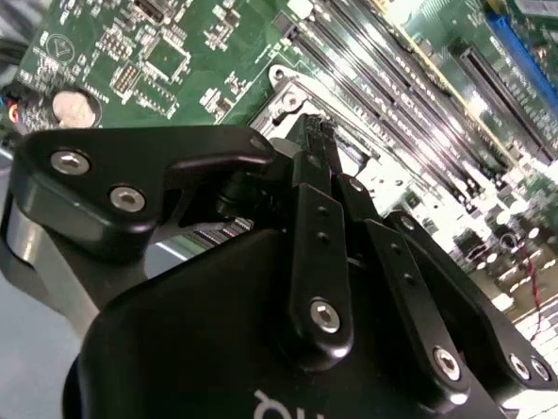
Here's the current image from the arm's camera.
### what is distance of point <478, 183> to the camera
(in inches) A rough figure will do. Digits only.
9

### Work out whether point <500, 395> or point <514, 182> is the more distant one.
point <514, 182>

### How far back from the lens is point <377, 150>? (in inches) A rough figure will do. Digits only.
8

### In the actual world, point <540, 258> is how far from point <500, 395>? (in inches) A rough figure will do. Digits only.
8

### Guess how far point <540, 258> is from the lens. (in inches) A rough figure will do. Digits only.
9

